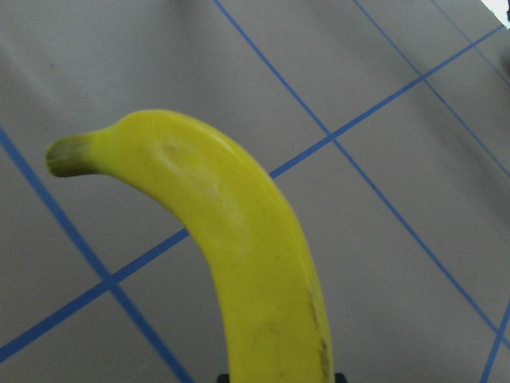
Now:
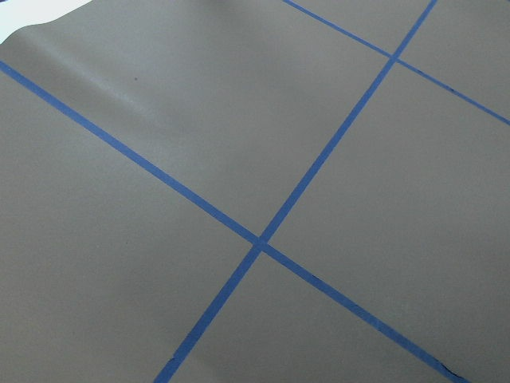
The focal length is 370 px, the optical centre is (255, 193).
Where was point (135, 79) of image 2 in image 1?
[52, 65]
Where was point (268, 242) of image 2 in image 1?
[113, 287]
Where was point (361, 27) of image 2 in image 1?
[313, 96]
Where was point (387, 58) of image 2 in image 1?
[324, 134]
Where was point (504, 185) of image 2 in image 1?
[381, 296]
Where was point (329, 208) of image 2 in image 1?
[198, 269]
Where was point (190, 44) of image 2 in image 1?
[130, 50]
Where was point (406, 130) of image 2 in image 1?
[312, 212]
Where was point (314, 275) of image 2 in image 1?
[148, 337]
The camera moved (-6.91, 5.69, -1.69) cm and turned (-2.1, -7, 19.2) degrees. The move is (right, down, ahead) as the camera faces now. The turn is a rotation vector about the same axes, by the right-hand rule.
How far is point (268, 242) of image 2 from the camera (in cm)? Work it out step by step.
Same point in image 1: (113, 287)
Lens distortion: small
Corrected for the turn = (113, 287) rotated by (2.1, 7, -19.2) degrees = (198, 302)
Shift in x = 198 - 268 = -70 px
Pixels from centre = 198 - 255 = -57 px
Depth = (focal length × move right - pixels from centre × move ahead) / shift = (370 × (-6.91) - (-57) × (-1.69)) / (-70) = (-2556.7 - 96.33) / (-70) = -2653.03 / (-70) = 37.9 cm
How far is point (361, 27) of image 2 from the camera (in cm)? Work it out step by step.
Same point in image 1: (313, 96)
Lens distortion: small
Corrected for the turn = (313, 96) rotated by (2.1, 7, -19.2) degrees = (321, 57)
Shift in x = 321 - 361 = -40 px
Pixels from centre = 321 - 255 = 66 px
Depth = (focal length × move right - pixels from centre × move ahead) / shift = (370 × (-6.91) - 66 × (-1.69)) / (-40) = (-2556.7 - (-111.54)) / (-40) = -2445.16 / (-40) = 61.1 cm
